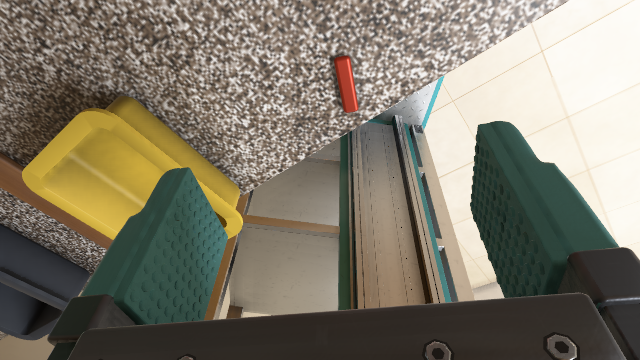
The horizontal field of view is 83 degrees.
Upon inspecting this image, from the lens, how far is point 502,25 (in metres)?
0.241

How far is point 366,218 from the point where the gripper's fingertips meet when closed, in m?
0.731

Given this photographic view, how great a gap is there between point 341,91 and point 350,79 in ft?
0.038

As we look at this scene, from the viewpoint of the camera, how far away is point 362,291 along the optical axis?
2.175ft

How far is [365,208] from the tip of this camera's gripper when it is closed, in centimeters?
75.3

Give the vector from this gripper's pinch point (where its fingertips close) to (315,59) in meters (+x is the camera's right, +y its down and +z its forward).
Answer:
(-0.008, -0.089, 0.130)

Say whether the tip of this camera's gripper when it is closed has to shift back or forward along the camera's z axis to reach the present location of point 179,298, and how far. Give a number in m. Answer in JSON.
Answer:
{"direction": "back", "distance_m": 0.022}

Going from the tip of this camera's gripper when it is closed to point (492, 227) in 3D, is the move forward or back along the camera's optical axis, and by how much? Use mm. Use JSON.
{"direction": "back", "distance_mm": 24}

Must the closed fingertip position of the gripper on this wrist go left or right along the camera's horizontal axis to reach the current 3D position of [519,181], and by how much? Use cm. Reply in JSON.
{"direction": "right", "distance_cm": 4.4}

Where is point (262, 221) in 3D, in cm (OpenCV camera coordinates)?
(-12.7, 9.1, 80.4)

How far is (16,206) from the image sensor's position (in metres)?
0.380

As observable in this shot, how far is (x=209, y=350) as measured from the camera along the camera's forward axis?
0.215ft

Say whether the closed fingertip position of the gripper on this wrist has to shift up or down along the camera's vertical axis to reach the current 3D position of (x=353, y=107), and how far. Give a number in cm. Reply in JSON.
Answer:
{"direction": "up", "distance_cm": 5.8}

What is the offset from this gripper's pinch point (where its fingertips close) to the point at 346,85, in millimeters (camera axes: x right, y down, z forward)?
(14, -72, 136)

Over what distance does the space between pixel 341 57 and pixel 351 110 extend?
0.137ft

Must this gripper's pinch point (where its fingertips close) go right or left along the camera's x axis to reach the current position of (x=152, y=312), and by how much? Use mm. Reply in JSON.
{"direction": "left", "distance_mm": 49}

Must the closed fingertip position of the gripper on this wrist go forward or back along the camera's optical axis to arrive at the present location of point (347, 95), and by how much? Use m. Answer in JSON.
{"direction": "forward", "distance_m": 0.141}

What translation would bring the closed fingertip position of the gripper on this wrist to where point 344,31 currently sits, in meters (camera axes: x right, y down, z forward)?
(0.011, -0.104, 0.117)

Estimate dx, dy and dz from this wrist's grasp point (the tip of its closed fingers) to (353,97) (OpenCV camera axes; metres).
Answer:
(0.020, -0.065, 0.142)
